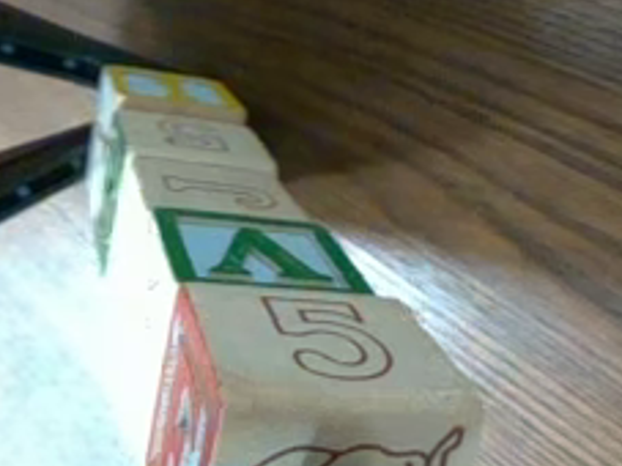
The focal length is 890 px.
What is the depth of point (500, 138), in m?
0.17
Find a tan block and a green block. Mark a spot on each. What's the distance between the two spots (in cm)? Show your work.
Tan block: pixel (316, 390), depth ≈ 9.4 cm
Green block: pixel (231, 250), depth ≈ 12.6 cm
Gap across the image ≈ 1.8 cm
Depth gap = 12.6 − 9.4 = 3.2 cm
Total distance = √(gap across the image² + depth gap²) = √(1.8² + 3.2²) = 3.7 cm
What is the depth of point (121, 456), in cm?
27.8
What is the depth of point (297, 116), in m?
0.21
